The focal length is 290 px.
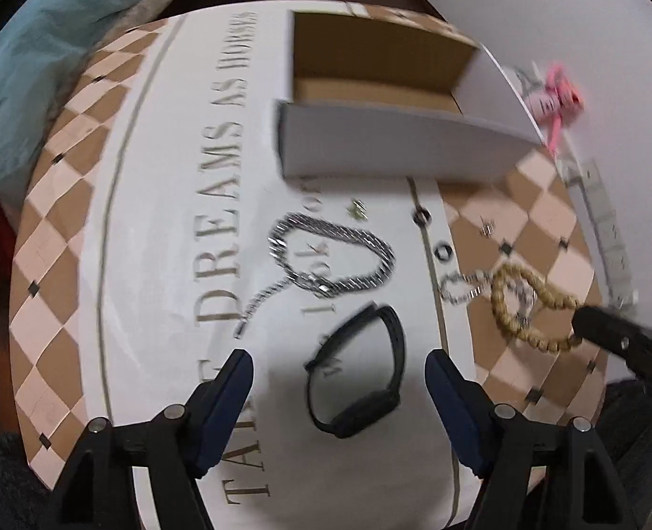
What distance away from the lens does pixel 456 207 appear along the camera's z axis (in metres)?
0.20

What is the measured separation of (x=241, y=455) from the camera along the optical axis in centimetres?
13.8

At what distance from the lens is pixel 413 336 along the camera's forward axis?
172 millimetres

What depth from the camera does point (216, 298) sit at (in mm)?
162

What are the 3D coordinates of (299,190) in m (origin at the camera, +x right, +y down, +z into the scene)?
(-0.018, -0.050, 0.189)

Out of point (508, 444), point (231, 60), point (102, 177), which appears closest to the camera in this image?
point (508, 444)

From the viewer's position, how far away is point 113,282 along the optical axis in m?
0.15

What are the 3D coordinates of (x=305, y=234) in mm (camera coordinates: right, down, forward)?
(-13, -19, 181)

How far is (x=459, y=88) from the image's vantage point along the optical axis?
0.23 metres

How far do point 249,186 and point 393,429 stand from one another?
0.18m

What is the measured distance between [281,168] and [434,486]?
238mm

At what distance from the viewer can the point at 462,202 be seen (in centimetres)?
20.6

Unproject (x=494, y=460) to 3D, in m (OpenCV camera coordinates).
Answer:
(0.043, 0.050, 0.052)

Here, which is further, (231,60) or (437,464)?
(231,60)

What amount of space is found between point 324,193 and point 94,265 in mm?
171

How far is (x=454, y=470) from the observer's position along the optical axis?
148 mm

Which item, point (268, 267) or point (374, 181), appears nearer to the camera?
point (268, 267)

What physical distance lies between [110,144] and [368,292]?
24.1 centimetres

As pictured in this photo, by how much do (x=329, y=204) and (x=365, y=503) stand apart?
19.8 centimetres

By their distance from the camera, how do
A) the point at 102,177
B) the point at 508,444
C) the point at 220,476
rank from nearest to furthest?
1. the point at 508,444
2. the point at 220,476
3. the point at 102,177

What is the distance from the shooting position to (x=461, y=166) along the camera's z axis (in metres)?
0.19

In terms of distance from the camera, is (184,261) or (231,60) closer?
(184,261)

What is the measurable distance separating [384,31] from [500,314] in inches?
9.54
